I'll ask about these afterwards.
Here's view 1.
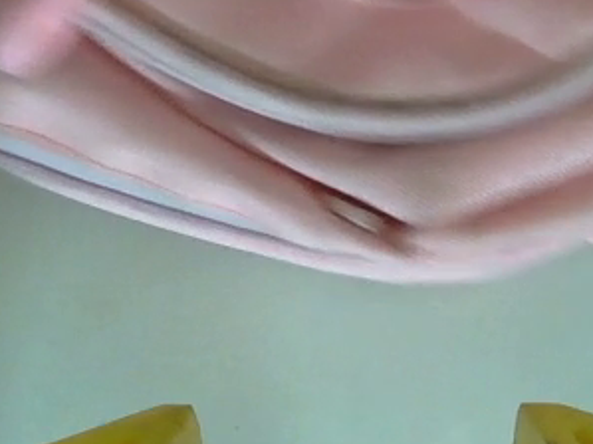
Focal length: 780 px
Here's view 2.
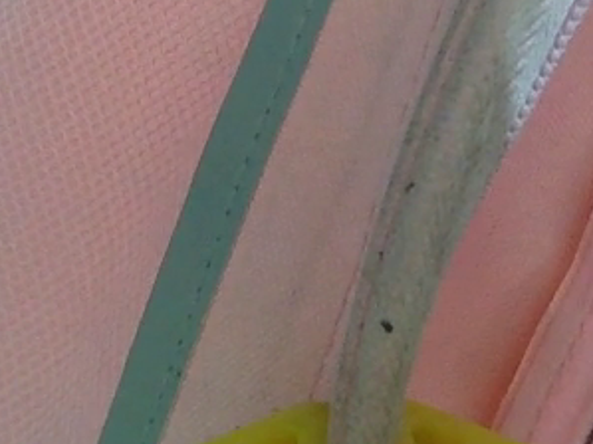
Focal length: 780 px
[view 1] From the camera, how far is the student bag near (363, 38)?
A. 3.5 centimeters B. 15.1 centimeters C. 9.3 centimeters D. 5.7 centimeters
B. 15.1 centimeters
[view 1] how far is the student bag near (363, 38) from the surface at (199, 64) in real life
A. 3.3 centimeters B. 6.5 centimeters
A. 3.3 centimeters
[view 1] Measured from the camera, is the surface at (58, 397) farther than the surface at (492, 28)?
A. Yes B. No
A. Yes
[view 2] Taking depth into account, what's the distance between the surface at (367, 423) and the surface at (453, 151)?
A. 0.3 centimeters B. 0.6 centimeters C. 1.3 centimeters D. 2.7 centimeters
D. 2.7 centimeters
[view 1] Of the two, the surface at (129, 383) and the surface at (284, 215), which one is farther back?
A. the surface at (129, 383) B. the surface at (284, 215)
A. the surface at (129, 383)
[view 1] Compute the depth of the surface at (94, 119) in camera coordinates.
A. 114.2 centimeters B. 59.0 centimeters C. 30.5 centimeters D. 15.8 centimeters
D. 15.8 centimeters
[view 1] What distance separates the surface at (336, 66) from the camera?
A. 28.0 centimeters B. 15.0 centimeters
B. 15.0 centimeters
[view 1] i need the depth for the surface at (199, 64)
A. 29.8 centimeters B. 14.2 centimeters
B. 14.2 centimeters
